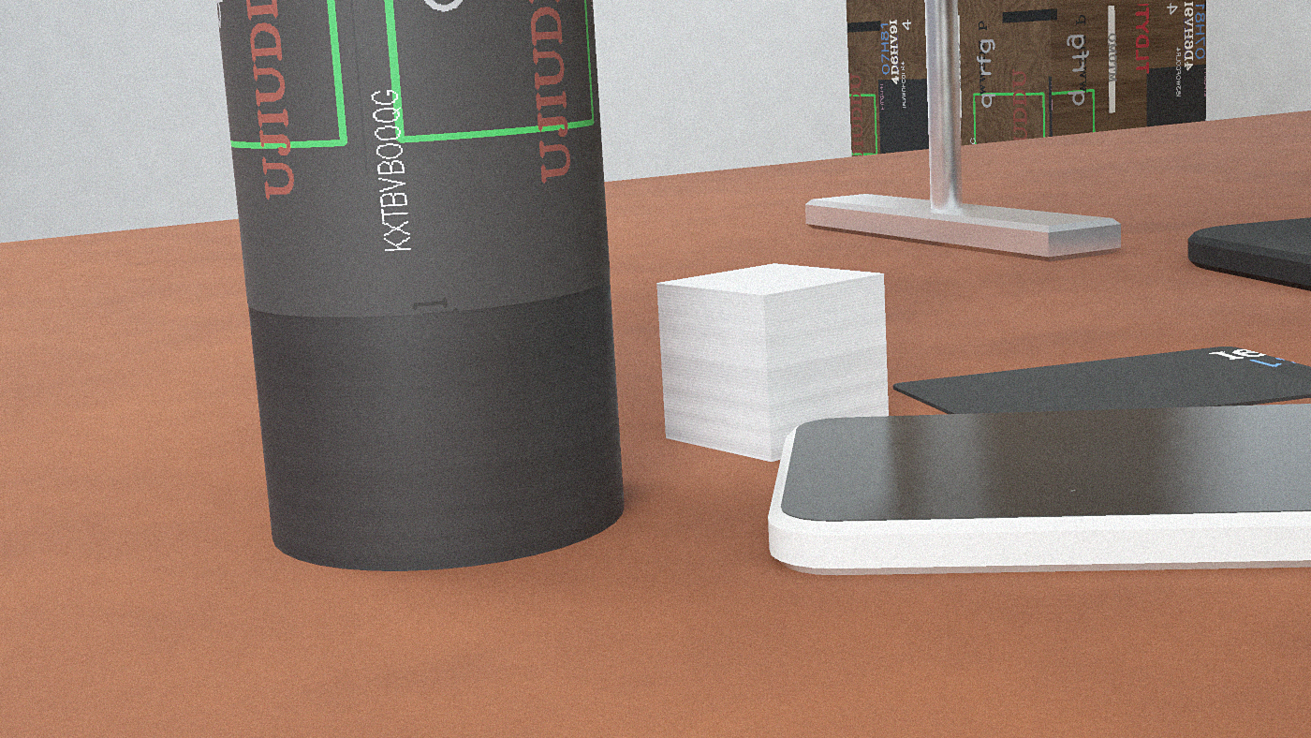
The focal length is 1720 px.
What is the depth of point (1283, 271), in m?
0.486
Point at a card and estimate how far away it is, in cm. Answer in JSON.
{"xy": [1122, 384], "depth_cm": 36.7}
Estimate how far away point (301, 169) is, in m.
0.258
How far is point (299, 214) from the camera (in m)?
0.260
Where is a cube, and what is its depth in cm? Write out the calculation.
Location: (770, 354)
Opposite edges: (662, 368), (886, 355)
Size in pixels = sqrt((886 - 662)^2 + (368 - 355)^2) = 224 px
True size: about 4.4 cm
Distance = focal length * true size / size in pixels = 1720 * 4.4 / 224 = 33.8 cm
